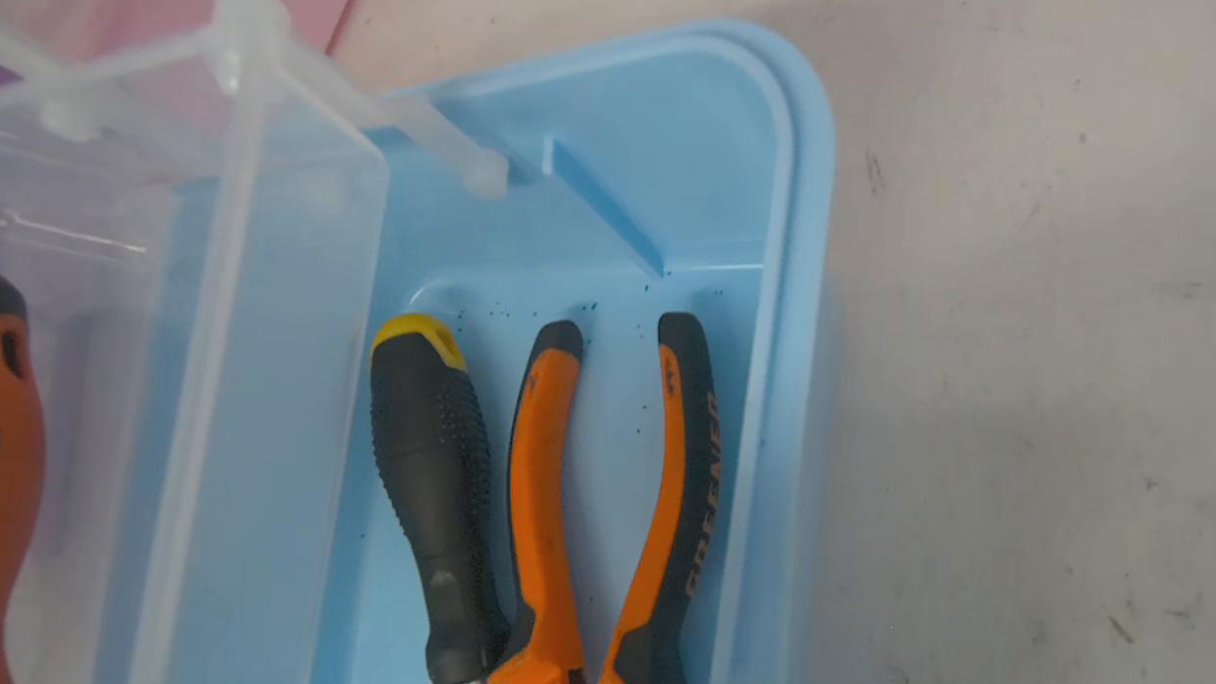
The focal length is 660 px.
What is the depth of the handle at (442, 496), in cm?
17.2
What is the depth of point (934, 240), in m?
0.152
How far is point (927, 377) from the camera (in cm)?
14.9
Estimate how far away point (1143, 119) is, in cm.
13.8
